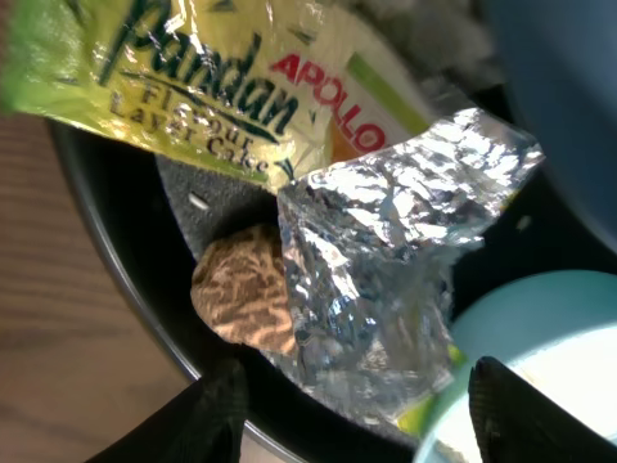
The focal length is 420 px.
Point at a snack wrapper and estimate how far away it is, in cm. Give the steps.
Pixel: (257, 89)
Endpoints: (0, 95), (420, 95)
Size in the image = 420 - 0 = 420 px
Physical size ≈ 8.5 cm
Distance from the camera = focal length * physical size / size in the image = 420 * 8.5 / 420 = 8.5 cm
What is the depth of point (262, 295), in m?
0.121
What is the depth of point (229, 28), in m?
0.086
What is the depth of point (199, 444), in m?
0.069
